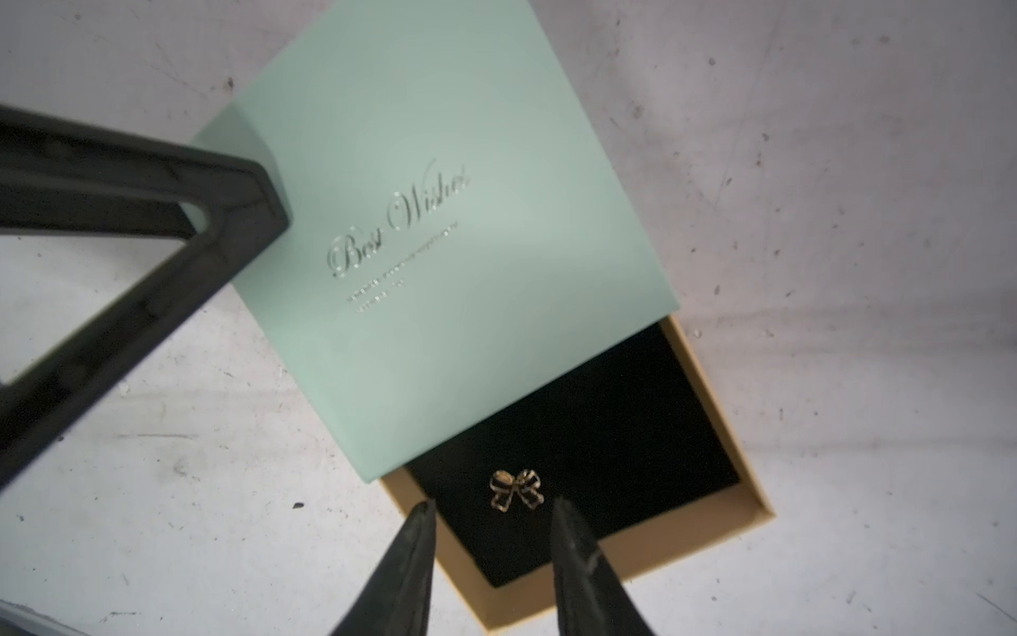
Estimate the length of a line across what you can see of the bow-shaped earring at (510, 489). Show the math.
Physical span ≈ 1.5 cm
Edge pixels: (494, 491), (537, 488)
Span in pixels = √((537 - 494)² + (491 - 488)²) = 43 px
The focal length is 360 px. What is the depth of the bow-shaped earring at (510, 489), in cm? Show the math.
Depth = focal length · physical span / span in pixels = 360 · 1.5 / 43 = 12.6 cm
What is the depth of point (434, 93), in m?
0.081
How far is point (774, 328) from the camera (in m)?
0.112
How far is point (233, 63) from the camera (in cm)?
11.7
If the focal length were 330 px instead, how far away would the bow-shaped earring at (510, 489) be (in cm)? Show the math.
Depth = focal length · physical span / span in pixels = 330 · 1.5 / 43 = 11.5 cm
